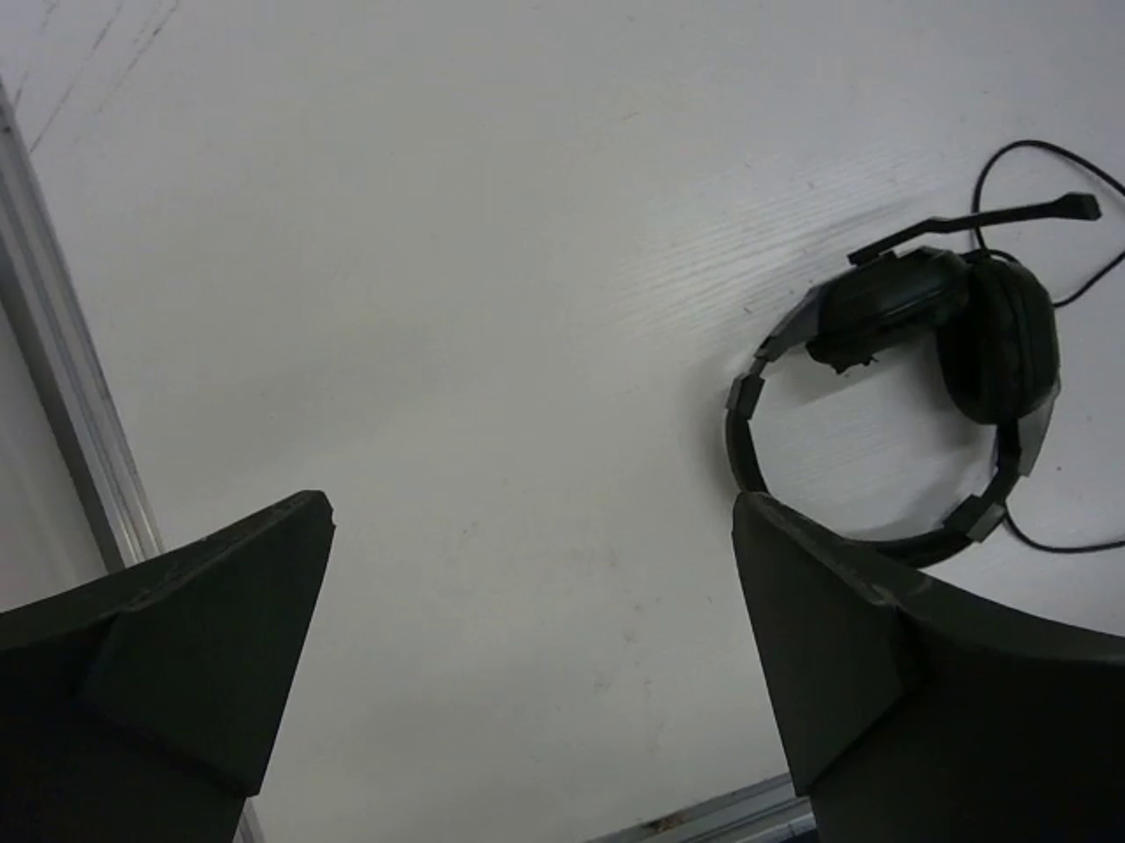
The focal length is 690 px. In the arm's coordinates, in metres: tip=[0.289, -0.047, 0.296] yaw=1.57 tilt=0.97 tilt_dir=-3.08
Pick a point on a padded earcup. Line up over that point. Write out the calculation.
Padded earcup: pixel (997, 350)
Where the gripper would land: (602, 492)
Gap right in the picture ≈ 0.214 m
Gap up in the picture ≈ 0.075 m
Picture right, in the arm's axes = (cos(yaw), sin(yaw)) = (cos(1.57), sin(1.57)) = (0.001, 1.000)
Picture up, in the arm's axes = (-sin(yaw), cos(yaw)) = (-1.000, 0.001)
Move = gap right × picture right + gap up × picture up = 0.214 × (0.001, 1.000) + 0.075 × (-1.000, 0.001) = (-0.075, 0.214) m
Goal = tip + move = (0.289, -0.047) + (-0.075, 0.214) = (0.214, 0.167) m
Distance to move = √((-0.075)² + 0.214²) = 0.227 m
Lined up before the move (within 0.02 m)? 0.227 ≥ 0.02, so no
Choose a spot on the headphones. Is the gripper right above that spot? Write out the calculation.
Headphones: pixel (987, 311)
Where the gripper would land: (602, 492)
Gap right in the picture ≈ 0.208 m
Gap up in the picture ≈ 0.095 m
Picture right, in the arm's axes = (cos(yaw), sin(yaw)) = (cos(1.57), sin(1.57)) = (0.001, 1.000)
Picture up, in the arm's axes = (-sin(yaw), cos(yaw)) = (-1.000, 0.001)
Move = gap right × picture right + gap up × picture up = 0.208 × (0.001, 1.000) + 0.095 × (-1.000, 0.001) = (-0.095, 0.208) m
Goal = tip + move = (0.289, -0.047) + (-0.095, 0.208) = (0.194, 0.161) m
Distance to move = √((-0.095)² + 0.208²) = 0.229 m
Lined up (within 0.02 m)? 0.229 ≥ 0.02, so no
